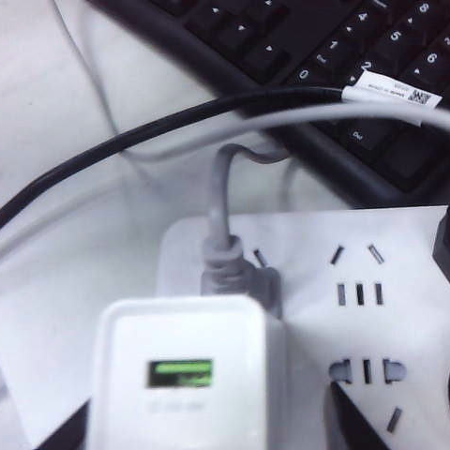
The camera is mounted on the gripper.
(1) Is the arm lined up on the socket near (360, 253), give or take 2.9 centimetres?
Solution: No
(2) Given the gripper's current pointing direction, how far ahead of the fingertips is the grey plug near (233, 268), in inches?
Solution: About 1.3 inches, forward only.
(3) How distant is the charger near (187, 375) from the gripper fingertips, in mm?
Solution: It measures 21 millimetres.
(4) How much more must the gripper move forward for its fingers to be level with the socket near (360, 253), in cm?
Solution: Close to 6.5 centimetres.
